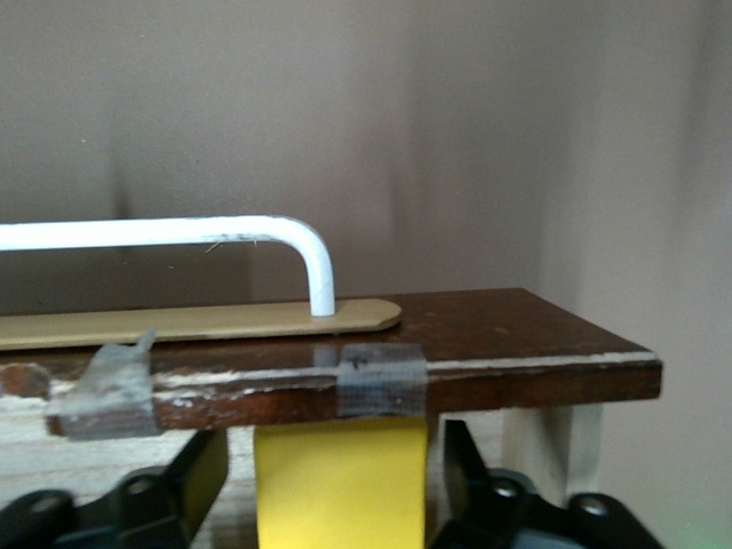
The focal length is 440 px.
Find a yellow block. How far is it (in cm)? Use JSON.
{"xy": [339, 483], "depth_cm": 13.1}
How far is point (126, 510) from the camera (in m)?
0.102
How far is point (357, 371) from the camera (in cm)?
10.6
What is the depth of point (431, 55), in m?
0.264
